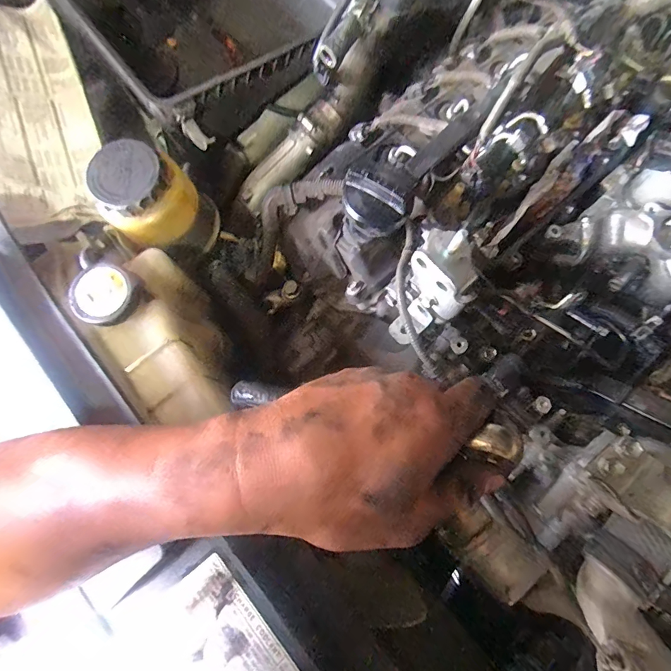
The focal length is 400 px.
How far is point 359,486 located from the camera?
0.197 meters

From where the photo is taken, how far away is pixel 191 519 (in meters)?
0.194

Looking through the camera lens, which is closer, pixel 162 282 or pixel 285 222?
pixel 162 282

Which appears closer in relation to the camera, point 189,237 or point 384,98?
point 189,237

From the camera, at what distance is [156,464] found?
0.208 metres

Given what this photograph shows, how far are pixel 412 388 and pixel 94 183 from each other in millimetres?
319

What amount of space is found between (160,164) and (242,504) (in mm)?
298

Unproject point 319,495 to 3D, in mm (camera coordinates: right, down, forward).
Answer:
(-7, 75, 194)

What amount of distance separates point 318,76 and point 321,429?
0.451 m

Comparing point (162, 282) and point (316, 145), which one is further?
point (316, 145)

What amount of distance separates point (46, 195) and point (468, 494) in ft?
1.676

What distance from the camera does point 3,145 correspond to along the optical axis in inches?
17.56

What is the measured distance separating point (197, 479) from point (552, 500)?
308 mm

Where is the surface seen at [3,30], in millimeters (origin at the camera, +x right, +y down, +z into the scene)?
(-405, -373, 499)

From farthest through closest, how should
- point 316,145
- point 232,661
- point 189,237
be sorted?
point 316,145 → point 189,237 → point 232,661

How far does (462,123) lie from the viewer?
0.409 metres

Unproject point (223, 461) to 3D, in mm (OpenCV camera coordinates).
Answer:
(-53, 60, 200)

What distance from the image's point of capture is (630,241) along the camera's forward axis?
1.264 feet

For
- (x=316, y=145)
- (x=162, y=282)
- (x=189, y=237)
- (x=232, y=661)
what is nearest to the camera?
(x=232, y=661)

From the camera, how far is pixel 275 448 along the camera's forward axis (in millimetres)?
199

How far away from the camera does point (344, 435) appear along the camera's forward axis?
201 millimetres

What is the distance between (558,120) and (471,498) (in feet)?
1.661

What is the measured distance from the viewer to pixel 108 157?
0.351 m
